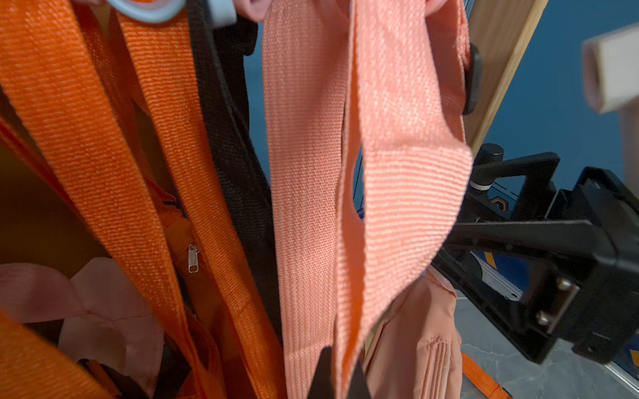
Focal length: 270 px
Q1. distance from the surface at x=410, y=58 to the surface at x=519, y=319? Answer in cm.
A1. 13.4 cm.

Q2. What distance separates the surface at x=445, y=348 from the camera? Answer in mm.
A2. 264 mm.

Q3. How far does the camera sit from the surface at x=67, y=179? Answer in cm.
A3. 10.0 cm.

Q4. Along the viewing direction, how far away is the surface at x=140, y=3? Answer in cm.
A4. 9.0 cm.

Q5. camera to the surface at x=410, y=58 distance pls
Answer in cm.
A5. 7.5 cm.

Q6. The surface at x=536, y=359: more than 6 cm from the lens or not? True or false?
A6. True.

